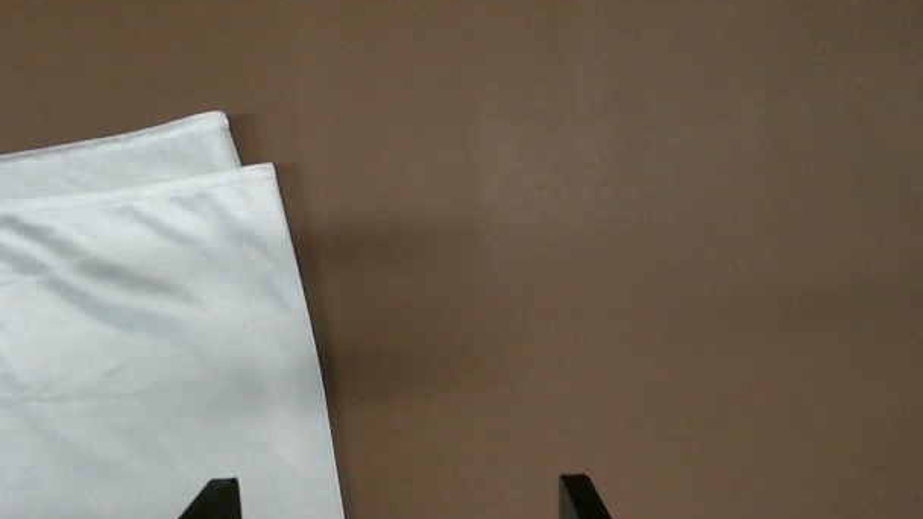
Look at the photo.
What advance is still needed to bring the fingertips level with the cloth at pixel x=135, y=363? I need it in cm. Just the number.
25.1

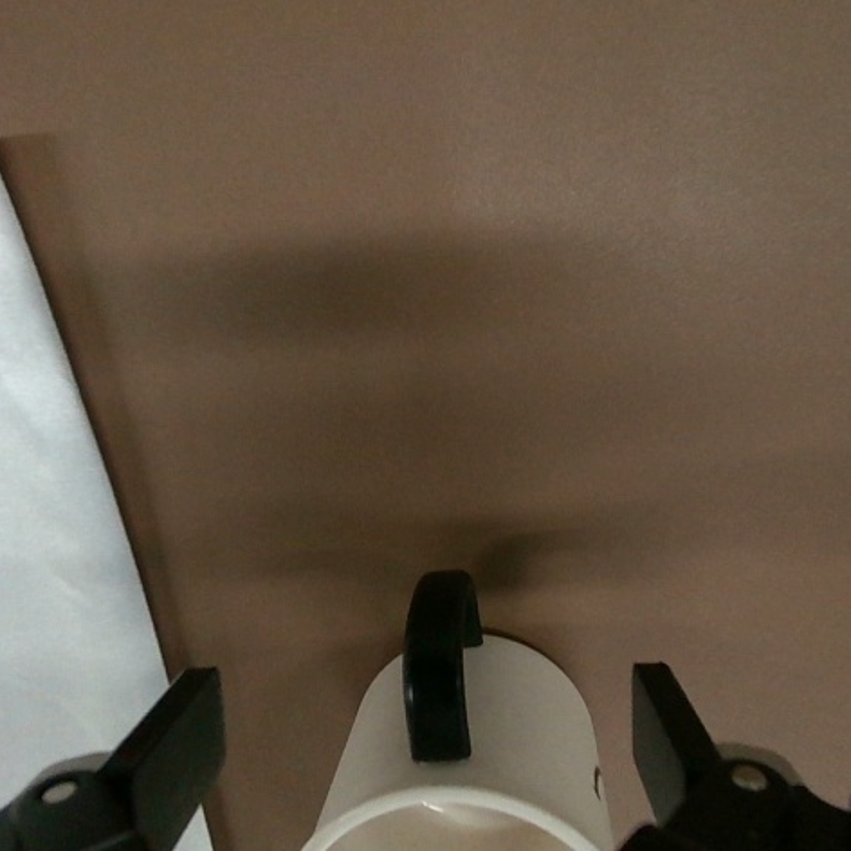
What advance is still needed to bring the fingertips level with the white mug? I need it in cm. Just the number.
1.9

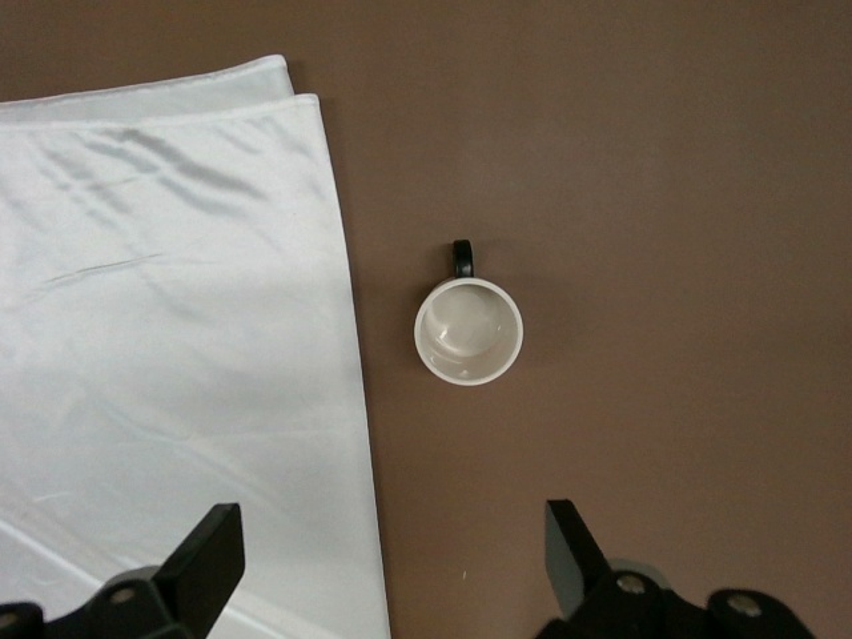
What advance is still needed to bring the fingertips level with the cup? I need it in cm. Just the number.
36.9

